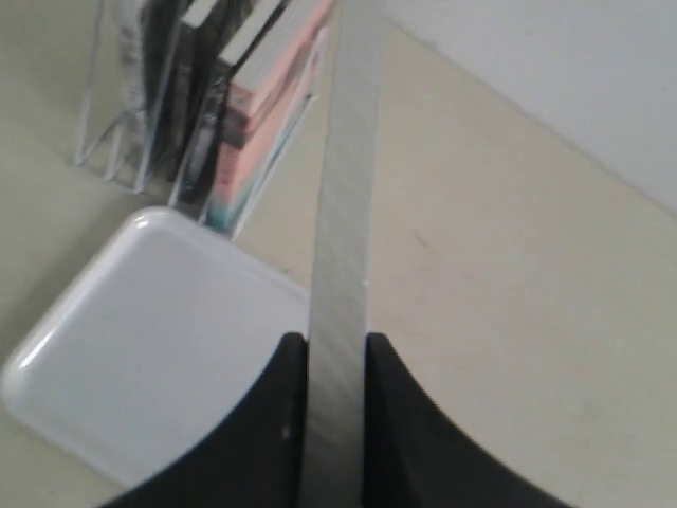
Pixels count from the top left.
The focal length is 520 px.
- viewer distance to the tray at column 139, row 361: 0.432 m
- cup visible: no
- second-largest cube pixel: can't see any second-largest cube
